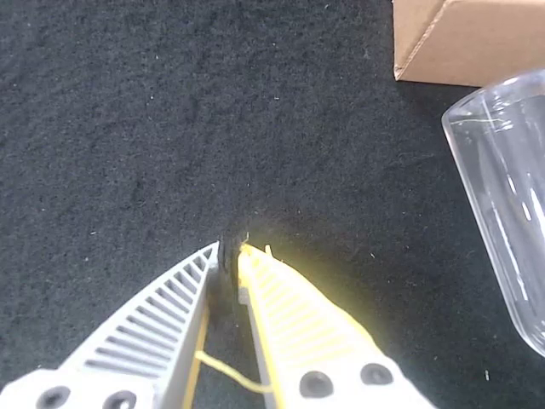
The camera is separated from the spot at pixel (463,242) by 149 millimetres.
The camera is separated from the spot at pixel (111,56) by 166 millimetres.
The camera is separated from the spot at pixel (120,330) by 93 millimetres.
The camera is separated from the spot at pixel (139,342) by 88 millimetres.
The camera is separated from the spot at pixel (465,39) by 130 millimetres.
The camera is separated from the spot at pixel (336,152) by 156 millimetres.
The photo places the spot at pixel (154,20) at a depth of 170 millimetres.
